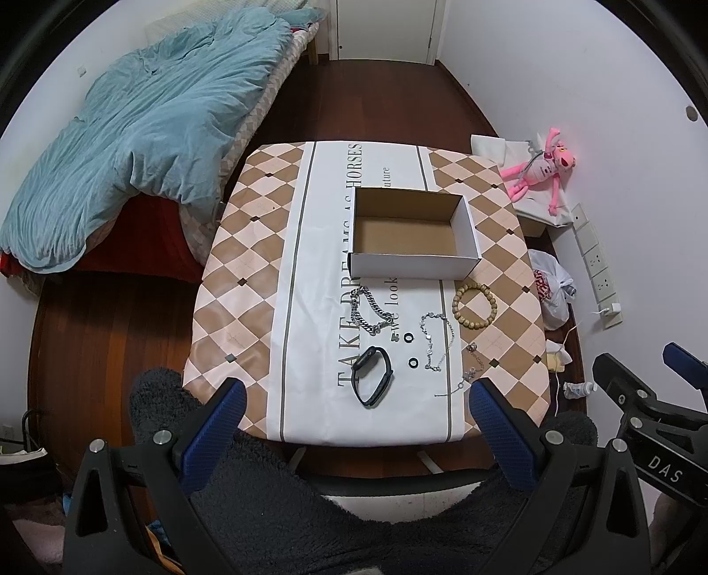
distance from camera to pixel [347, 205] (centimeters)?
45.6 centimeters.
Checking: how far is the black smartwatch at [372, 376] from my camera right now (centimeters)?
35.2 centimeters.
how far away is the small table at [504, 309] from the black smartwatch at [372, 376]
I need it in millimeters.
235 millimeters.
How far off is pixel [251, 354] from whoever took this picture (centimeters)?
35.8 centimeters.
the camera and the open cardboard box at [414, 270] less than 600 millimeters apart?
Yes.
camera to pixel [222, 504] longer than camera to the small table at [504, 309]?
No.
